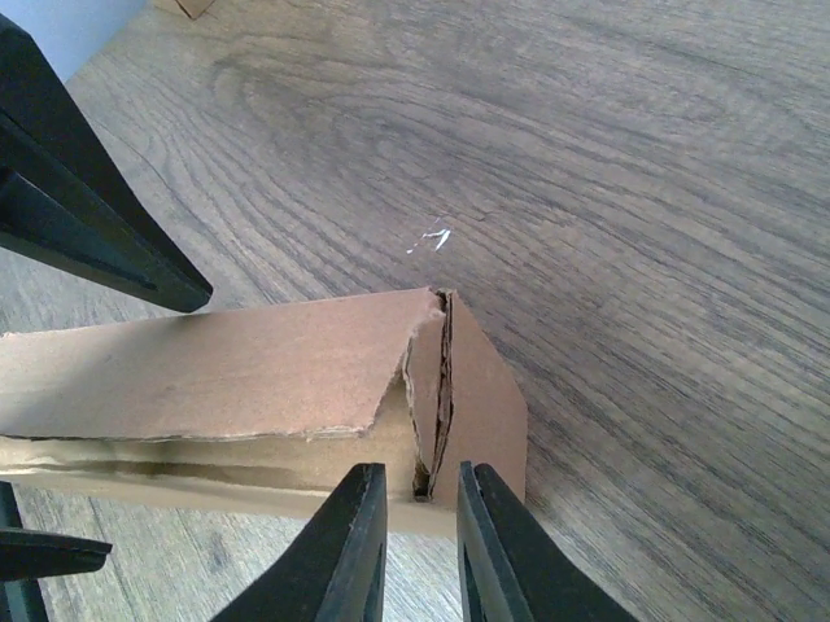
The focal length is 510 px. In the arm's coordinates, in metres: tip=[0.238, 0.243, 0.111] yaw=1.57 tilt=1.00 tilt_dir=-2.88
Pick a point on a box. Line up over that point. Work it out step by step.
Box: pixel (231, 411)
Going straight down, the gripper lands at: (438, 501)
Offset right in the image: about -0.036 m
Offset up in the image: about 0.015 m
Image right, in the arm's axes = (cos(yaw), sin(yaw)) = (cos(1.57), sin(1.57)) = (0.001, 1.000)
Image up, in the arm's axes = (-sin(yaw), cos(yaw)) = (-1.000, 0.001)
Move = offset right * image right + offset up * image up = -0.036 * (0.001, 1.000) + 0.015 * (-1.000, 0.001) = (-0.015, -0.036) m
New position = tip + move = (0.238, 0.243) + (-0.015, -0.036) = (0.223, 0.207) m
Distance to move = sqrt((-0.015)^2 + (-0.036)^2) = 0.039 m
Lined up before the move (within 0.02 m)? 0.039 >= 0.02, so no
